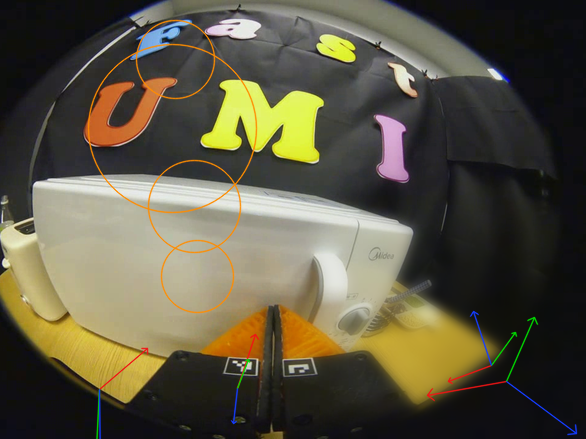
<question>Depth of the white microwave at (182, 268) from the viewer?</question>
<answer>108mm</answer>
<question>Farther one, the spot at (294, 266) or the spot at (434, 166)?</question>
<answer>the spot at (434, 166)</answer>
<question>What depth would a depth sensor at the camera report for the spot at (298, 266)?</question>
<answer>132mm</answer>
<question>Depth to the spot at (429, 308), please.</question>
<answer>349mm</answer>
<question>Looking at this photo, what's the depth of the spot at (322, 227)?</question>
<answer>130mm</answer>
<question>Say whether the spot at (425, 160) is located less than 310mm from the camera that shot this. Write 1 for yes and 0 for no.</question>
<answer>0</answer>
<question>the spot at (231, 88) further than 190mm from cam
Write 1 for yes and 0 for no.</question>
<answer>1</answer>
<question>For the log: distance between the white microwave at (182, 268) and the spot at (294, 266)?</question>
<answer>76mm</answer>
